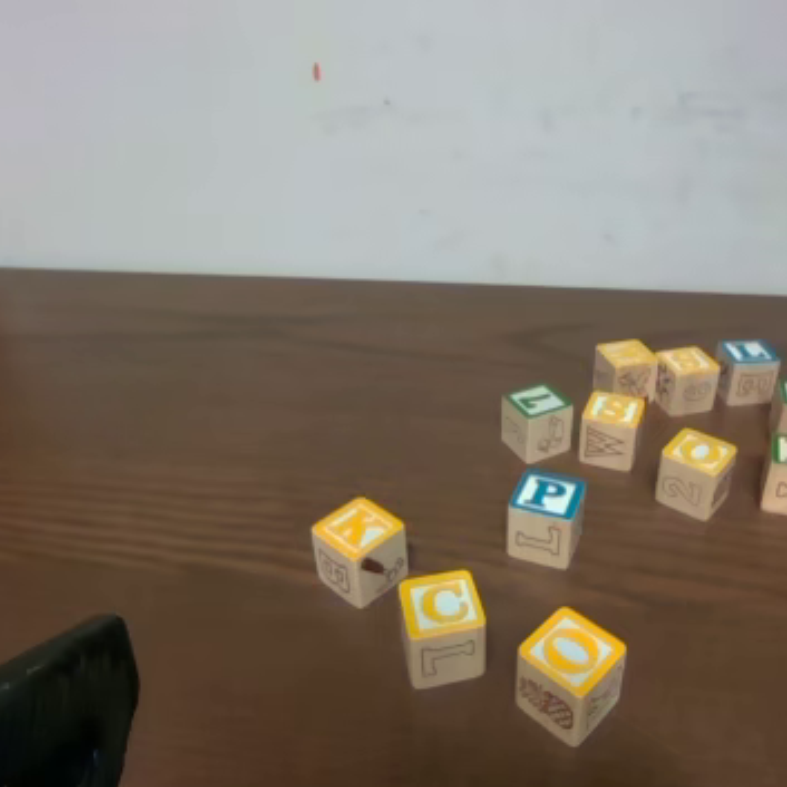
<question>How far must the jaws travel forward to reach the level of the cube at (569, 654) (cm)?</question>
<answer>12.2 cm</answer>
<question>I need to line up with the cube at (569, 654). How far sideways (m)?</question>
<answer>0.033 m to the right</answer>
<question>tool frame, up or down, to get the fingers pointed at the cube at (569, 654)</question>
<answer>down</answer>
